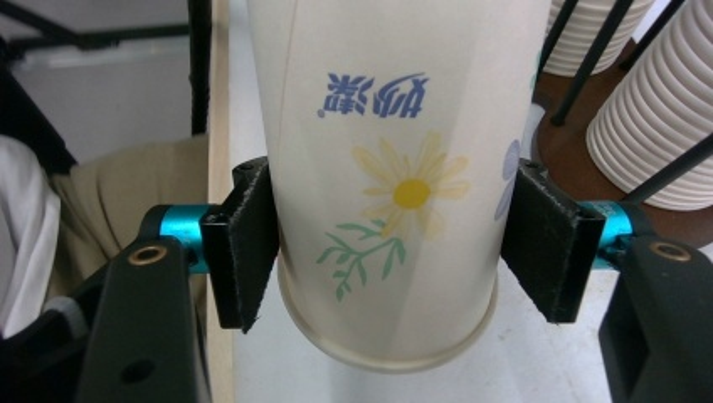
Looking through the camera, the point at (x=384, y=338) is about 8.9 centimeters away.
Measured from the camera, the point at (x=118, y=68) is 129.2 centimeters away.
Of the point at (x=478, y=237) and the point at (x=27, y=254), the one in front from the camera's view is the point at (x=478, y=237).
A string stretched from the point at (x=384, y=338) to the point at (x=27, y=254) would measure 28.5 centimeters.
